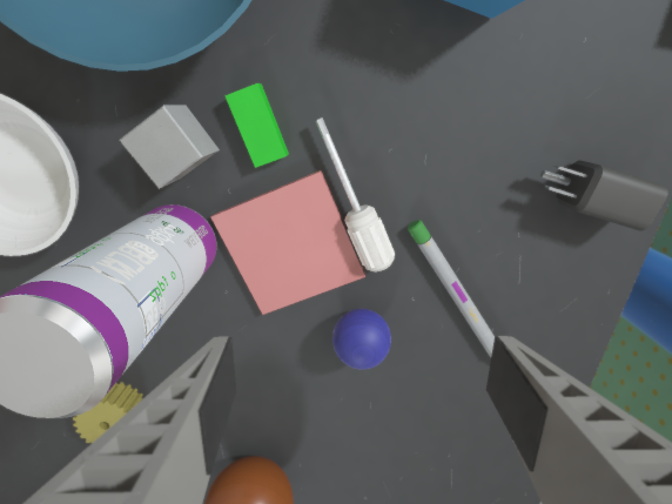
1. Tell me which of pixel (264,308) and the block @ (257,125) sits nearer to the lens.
block @ (257,125)
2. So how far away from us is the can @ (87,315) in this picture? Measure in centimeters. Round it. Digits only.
14
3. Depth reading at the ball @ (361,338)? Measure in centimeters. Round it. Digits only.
25
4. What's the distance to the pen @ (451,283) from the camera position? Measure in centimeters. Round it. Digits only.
26
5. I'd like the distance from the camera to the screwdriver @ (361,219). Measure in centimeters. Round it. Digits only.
24
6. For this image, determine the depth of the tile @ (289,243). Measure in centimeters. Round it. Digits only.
26
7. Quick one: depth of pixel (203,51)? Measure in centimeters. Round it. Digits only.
22
